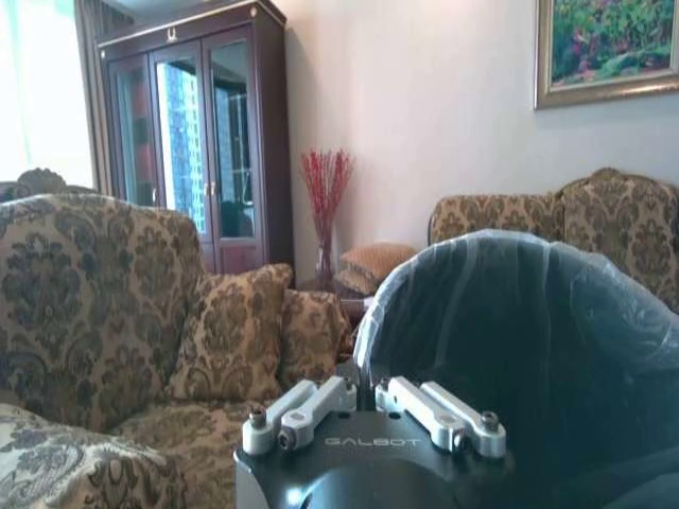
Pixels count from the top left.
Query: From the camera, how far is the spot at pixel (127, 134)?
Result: 2.91 meters
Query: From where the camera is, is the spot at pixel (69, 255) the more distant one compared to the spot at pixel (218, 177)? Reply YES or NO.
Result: NO
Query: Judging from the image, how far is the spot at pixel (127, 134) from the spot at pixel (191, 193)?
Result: 0.78 meters
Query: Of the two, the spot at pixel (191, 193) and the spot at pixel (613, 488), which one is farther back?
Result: the spot at pixel (191, 193)
